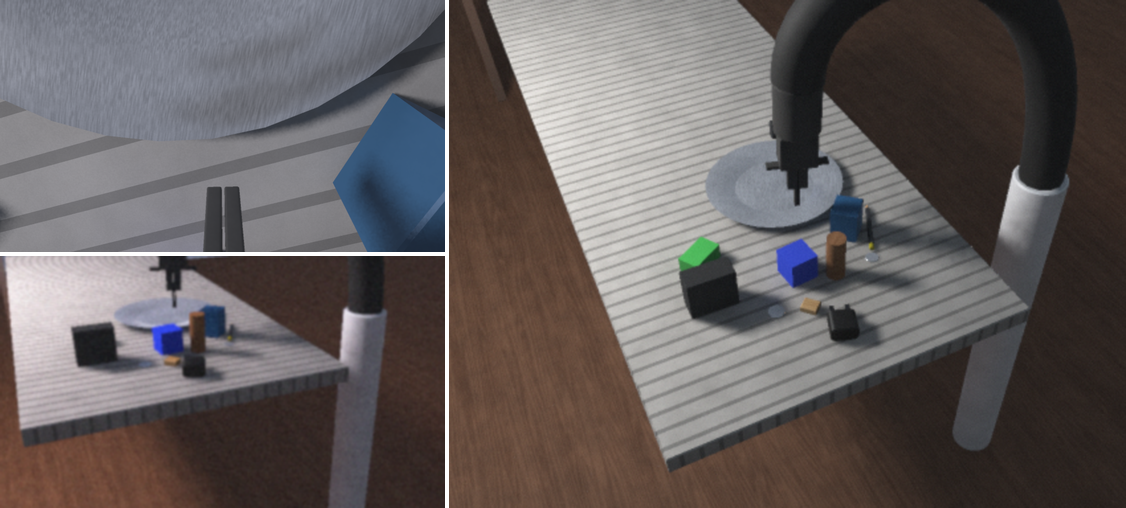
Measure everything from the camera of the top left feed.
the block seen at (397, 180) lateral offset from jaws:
5.7cm to the right
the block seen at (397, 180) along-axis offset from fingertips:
2.0cm
